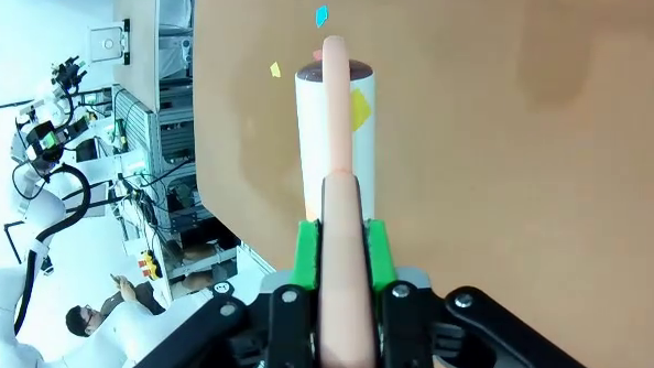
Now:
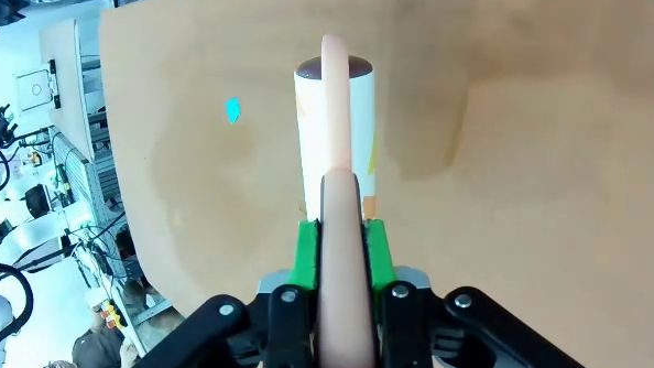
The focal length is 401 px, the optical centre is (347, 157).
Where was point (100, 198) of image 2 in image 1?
[158, 149]
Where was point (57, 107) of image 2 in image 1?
[126, 63]
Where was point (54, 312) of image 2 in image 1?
[87, 264]
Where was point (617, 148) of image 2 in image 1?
[597, 13]
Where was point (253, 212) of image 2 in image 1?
hidden
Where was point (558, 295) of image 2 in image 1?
[565, 134]
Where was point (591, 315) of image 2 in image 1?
[592, 152]
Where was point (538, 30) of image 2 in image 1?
out of view
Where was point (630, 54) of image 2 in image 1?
out of view
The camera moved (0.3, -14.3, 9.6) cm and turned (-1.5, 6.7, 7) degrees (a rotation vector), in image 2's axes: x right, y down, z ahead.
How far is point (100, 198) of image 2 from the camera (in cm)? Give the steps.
Match in image 1: (158, 149)
Lens distortion: too large to triangulate
Estimated depth ~ 152.6 cm
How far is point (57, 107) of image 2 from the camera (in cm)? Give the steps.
Match in image 1: (126, 63)
Lens distortion: too large to triangulate
Estimated depth ~ 167.7 cm
